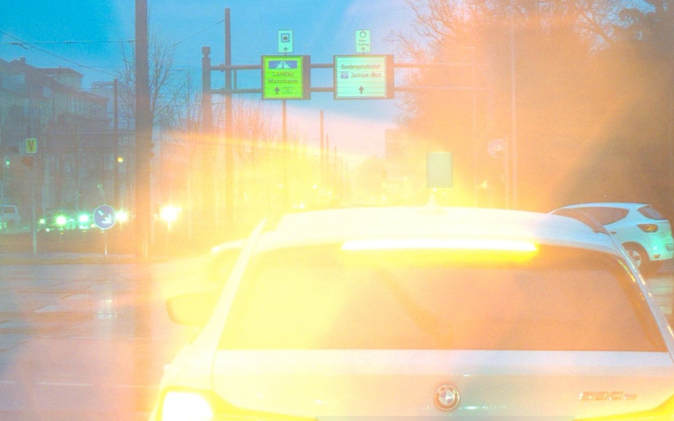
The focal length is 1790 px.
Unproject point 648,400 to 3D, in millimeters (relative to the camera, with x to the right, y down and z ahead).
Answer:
(847, 514, 4848)

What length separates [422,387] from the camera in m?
4.86

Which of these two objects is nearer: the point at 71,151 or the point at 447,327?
the point at 447,327

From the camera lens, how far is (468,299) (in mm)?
4898

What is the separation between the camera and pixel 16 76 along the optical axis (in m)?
48.9

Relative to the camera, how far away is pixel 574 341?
4.86 m

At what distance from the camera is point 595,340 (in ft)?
16.1

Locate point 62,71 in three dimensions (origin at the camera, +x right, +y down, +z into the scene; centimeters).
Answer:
(-746, -375, 4902)

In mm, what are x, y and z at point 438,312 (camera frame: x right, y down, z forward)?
(280, 278, 4907)

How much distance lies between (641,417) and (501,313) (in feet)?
1.56

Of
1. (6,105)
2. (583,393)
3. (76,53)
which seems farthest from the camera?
(6,105)

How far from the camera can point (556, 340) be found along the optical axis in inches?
192

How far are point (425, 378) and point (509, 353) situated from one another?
0.79 feet

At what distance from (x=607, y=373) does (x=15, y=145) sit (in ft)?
148

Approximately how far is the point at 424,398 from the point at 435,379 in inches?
2.5

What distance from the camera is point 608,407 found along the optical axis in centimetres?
485

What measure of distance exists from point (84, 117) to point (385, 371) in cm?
4487

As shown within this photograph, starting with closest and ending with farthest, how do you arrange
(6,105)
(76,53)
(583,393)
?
(583,393), (76,53), (6,105)

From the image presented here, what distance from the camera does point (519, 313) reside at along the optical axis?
4.86 meters

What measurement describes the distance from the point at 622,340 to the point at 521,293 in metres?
0.31

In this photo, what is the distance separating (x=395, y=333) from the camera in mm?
4884

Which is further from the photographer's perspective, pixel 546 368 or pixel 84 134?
pixel 84 134

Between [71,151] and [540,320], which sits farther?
[71,151]
